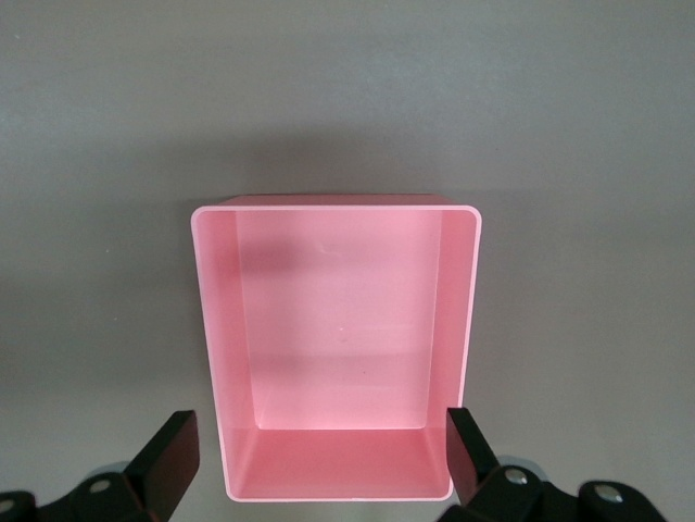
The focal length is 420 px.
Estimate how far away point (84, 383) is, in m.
0.514
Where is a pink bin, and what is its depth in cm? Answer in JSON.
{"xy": [337, 298], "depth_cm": 47.7}
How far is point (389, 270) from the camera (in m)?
0.465
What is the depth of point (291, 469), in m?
0.483
